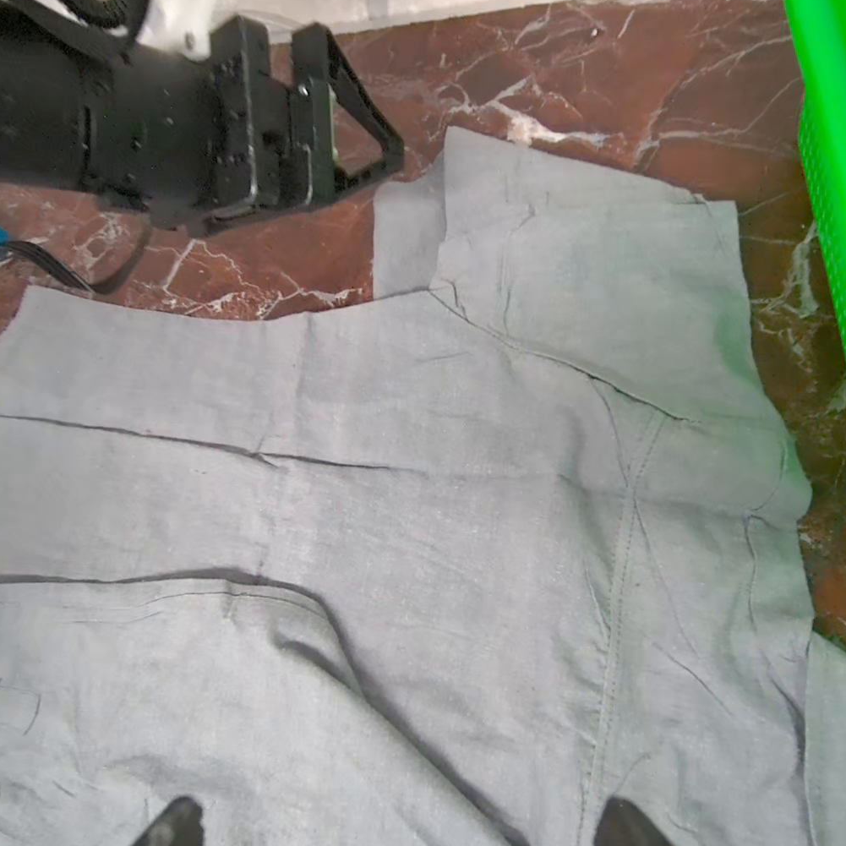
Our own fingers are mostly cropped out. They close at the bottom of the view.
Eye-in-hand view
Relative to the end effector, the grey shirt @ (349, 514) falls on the left.
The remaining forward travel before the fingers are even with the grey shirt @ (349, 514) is 23.7 cm.
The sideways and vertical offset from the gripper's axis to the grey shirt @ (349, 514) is 2.2 cm to the left and 7.2 cm down.
